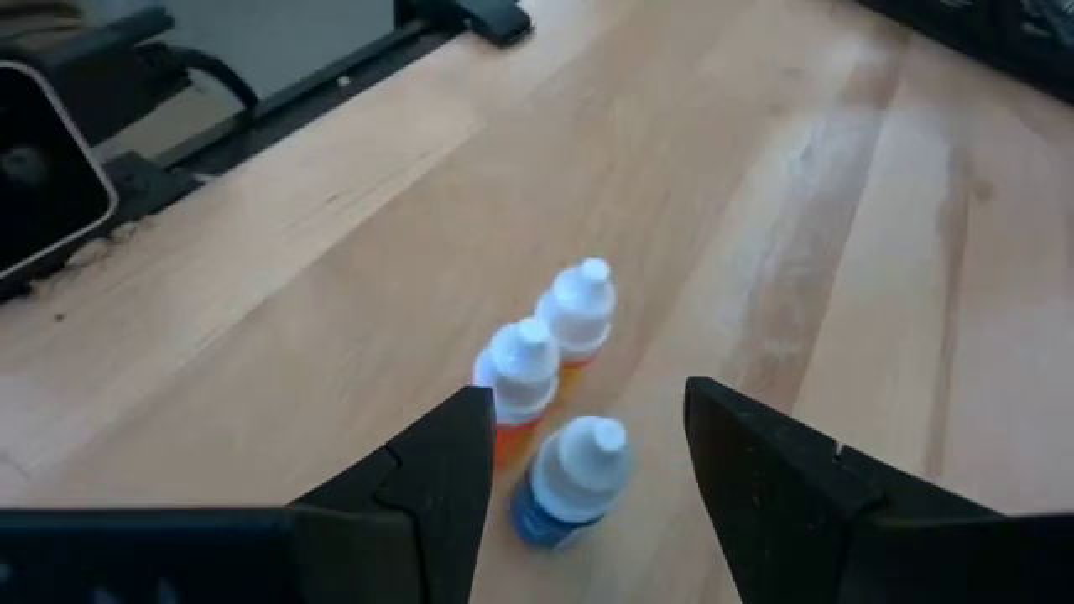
What's the minimum gripper opening that fits around the white cap at (579, 472) in cm?

1.7 centimetres

